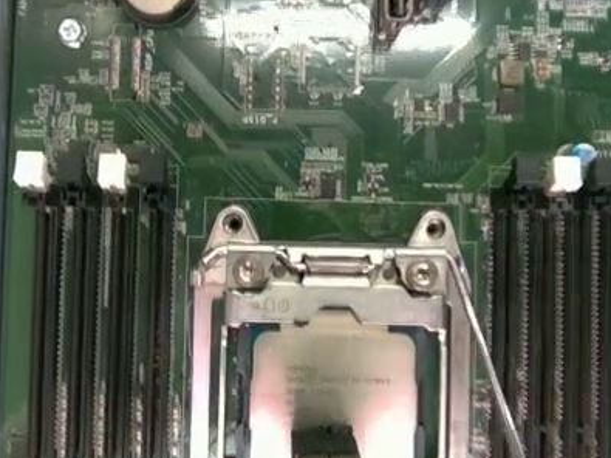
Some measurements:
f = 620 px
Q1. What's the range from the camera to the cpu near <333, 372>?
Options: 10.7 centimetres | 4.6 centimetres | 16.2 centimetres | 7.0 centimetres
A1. 16.2 centimetres

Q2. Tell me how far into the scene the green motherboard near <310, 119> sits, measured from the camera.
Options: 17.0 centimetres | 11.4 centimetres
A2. 17.0 centimetres

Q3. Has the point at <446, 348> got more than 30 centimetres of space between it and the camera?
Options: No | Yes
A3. No

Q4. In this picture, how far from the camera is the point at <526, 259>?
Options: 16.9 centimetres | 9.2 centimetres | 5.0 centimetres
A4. 16.9 centimetres

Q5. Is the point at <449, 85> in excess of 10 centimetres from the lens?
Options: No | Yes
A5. Yes

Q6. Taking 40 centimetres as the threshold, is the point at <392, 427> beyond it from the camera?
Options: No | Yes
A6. No

